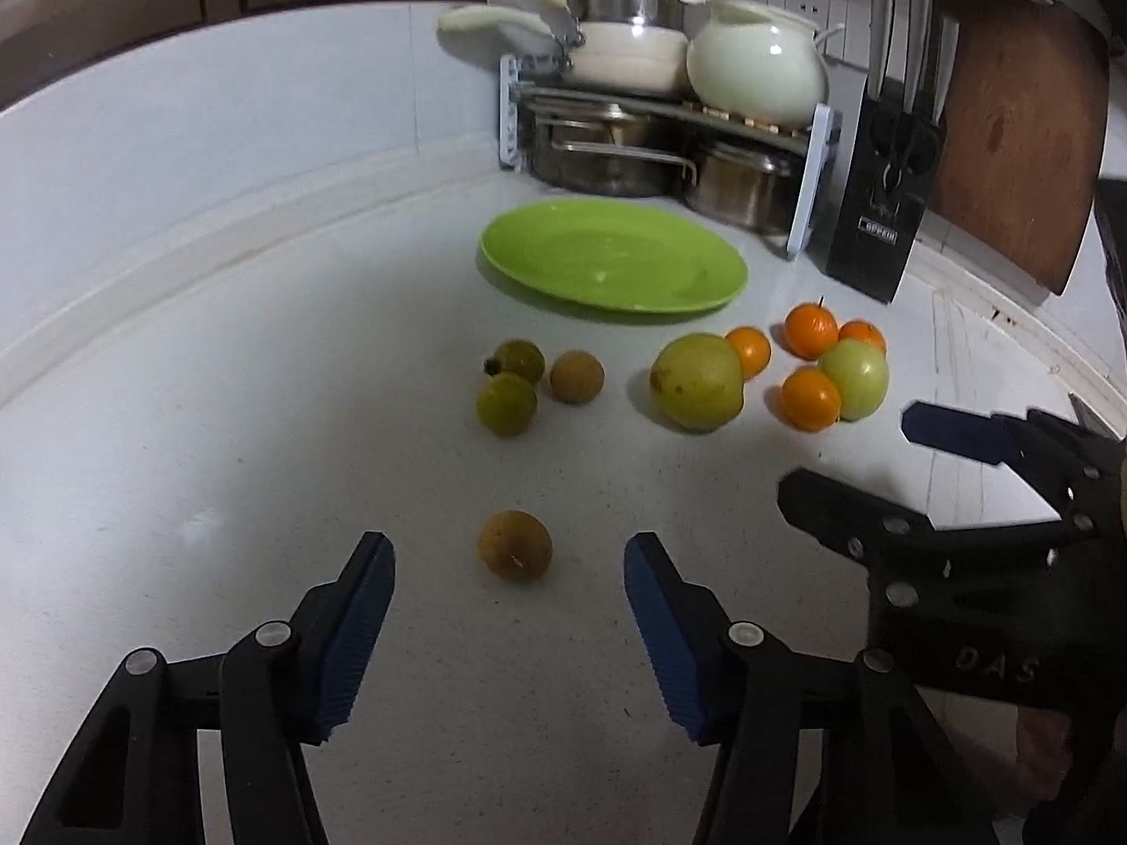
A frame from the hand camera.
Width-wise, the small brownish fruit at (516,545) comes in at 2.8 centimeters.
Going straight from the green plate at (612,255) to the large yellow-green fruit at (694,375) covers 20.7 centimeters.
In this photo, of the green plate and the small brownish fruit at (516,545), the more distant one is the green plate.
